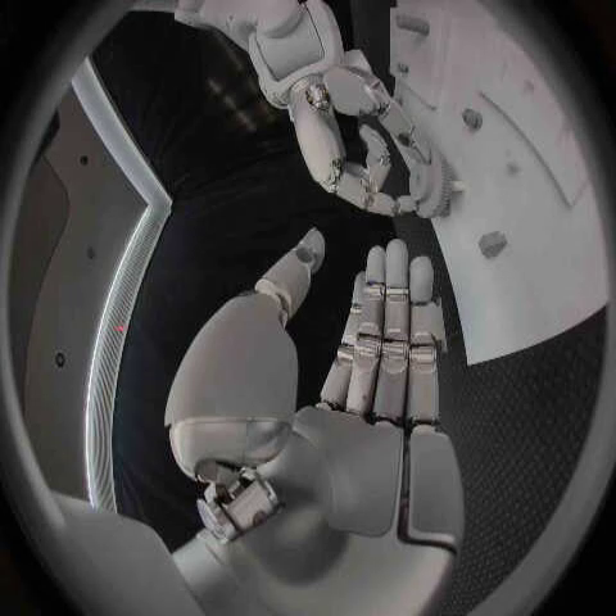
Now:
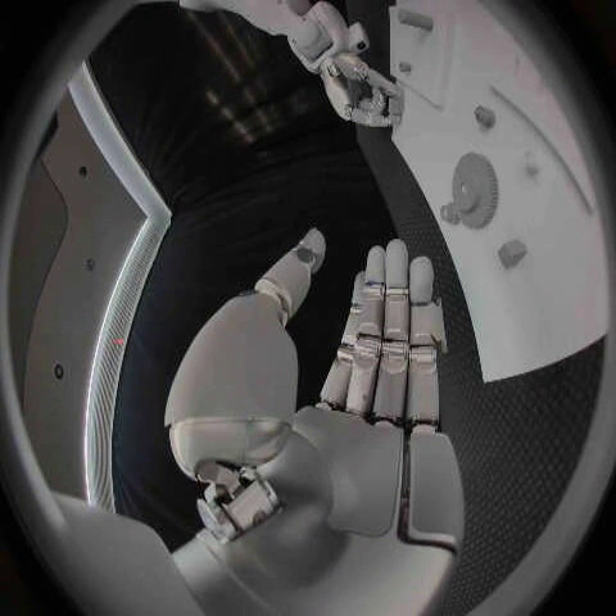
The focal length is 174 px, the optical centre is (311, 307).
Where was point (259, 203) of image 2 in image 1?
[260, 193]
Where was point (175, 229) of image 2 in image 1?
[175, 217]
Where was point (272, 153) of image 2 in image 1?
[273, 143]
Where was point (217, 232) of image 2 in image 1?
[217, 221]
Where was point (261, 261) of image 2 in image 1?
[260, 249]
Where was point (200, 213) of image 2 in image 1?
[200, 202]
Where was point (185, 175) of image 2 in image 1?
[185, 164]
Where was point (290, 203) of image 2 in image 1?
[290, 193]
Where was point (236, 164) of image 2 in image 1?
[237, 154]
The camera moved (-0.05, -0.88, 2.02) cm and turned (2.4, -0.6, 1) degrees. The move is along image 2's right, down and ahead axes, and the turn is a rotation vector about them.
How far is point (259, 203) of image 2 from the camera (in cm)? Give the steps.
Same point in image 1: (260, 193)
Lens distortion: too large to triangulate
Estimated depth: about 94.5 cm
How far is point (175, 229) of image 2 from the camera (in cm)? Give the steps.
Same point in image 1: (175, 217)
Lens distortion: too large to triangulate
Estimated depth: about 129.4 cm
